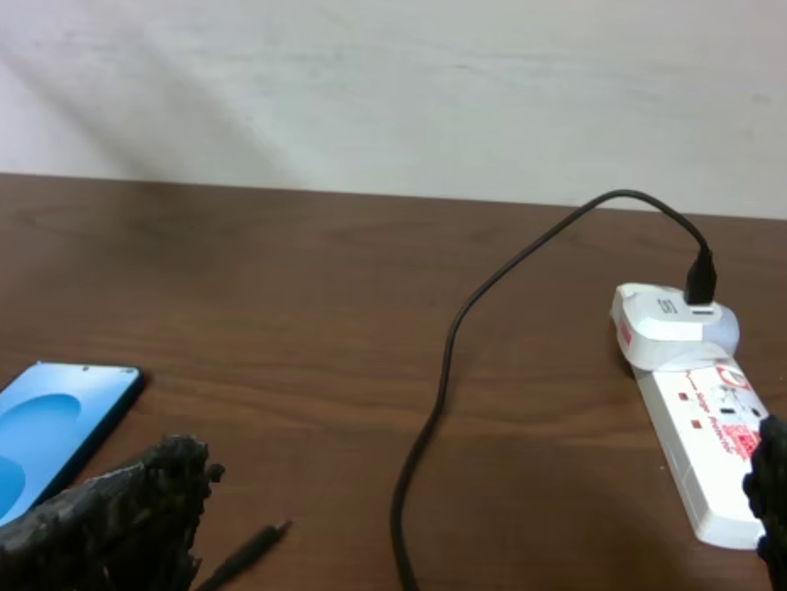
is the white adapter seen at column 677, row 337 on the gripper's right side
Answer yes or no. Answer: yes
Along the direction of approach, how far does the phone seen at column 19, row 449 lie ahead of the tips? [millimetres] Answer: 145 millimetres
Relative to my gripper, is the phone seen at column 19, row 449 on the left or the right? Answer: left
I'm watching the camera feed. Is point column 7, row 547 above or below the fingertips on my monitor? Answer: below
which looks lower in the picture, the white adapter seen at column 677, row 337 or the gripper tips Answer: the gripper tips
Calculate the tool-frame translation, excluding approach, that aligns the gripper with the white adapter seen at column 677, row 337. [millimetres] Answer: right 131 millimetres / down 100 millimetres
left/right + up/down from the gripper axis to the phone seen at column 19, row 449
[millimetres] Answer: left 229 millimetres / down 122 millimetres
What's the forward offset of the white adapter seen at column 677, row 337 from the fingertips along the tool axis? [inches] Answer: 8.8 inches
